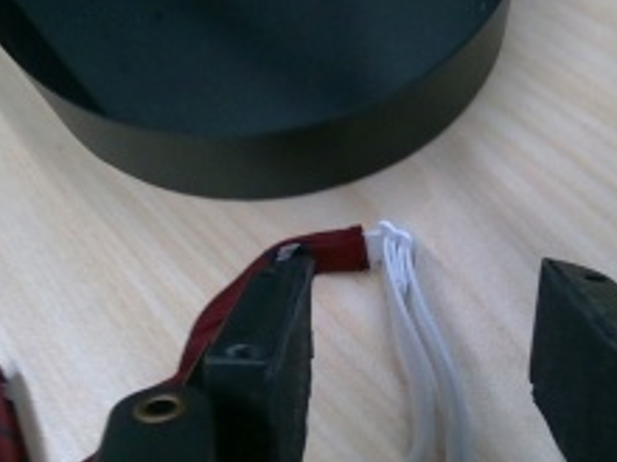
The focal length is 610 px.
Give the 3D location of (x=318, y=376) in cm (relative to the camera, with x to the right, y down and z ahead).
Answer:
(0.3, 3.5, 14.5)

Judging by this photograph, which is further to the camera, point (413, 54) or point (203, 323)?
point (413, 54)

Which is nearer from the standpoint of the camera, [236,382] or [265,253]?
[236,382]

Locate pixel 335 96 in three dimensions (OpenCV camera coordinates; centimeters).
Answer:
(0.8, -3.9, 18.2)

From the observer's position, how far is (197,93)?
187mm

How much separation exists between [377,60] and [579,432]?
13.5 cm

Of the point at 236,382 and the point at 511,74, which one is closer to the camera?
the point at 236,382

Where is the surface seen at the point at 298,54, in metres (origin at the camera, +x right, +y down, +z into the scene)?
(-0.003, -0.054, 0.190)

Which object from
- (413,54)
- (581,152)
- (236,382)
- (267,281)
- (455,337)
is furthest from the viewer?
(413,54)

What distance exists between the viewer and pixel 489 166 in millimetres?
166

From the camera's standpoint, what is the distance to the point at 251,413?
0.07 meters

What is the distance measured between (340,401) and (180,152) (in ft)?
0.23

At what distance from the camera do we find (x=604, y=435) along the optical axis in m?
0.07

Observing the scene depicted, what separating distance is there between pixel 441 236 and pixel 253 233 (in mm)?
50

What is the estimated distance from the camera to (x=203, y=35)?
19.8 centimetres

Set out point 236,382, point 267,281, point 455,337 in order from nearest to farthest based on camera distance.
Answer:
point 236,382 < point 267,281 < point 455,337

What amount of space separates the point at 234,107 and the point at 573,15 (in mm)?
111

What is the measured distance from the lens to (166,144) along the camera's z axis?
149 millimetres

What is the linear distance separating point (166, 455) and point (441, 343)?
95 mm

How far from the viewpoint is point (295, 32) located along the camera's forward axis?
19.5 cm

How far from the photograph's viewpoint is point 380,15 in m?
0.19

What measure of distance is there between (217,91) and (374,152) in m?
0.06

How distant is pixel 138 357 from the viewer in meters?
0.15
